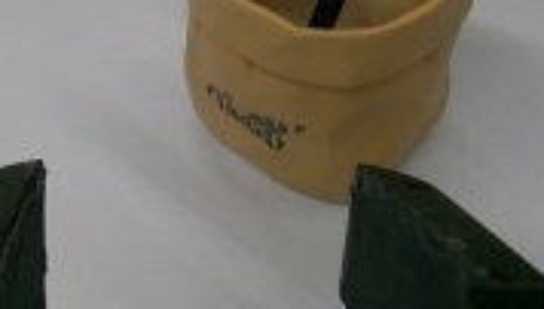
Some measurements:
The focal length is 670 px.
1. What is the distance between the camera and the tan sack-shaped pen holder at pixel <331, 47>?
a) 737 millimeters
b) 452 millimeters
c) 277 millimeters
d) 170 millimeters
d) 170 millimeters
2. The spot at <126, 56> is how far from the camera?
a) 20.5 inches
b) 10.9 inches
b) 10.9 inches
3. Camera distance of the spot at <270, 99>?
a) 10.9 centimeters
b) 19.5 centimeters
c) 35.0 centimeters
b) 19.5 centimeters
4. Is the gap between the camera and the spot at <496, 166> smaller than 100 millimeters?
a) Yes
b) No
b) No
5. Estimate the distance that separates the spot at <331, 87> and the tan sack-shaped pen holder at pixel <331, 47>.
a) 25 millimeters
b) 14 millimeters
b) 14 millimeters
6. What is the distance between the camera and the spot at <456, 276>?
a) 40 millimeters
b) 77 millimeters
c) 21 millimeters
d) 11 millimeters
b) 77 millimeters
